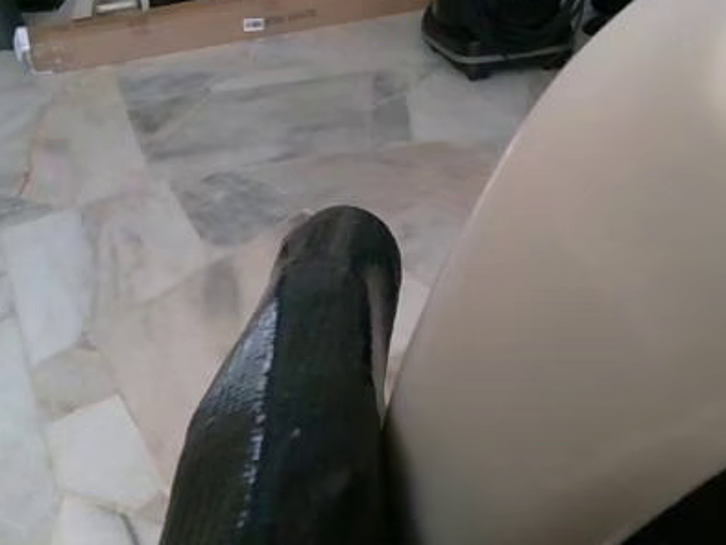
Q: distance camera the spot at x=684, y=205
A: 7.2cm
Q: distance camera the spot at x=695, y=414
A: 7.4cm
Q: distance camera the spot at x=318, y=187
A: 128.8cm
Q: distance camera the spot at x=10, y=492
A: 91.1cm
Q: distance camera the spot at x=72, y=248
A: 122.4cm
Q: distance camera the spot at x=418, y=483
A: 6.9cm
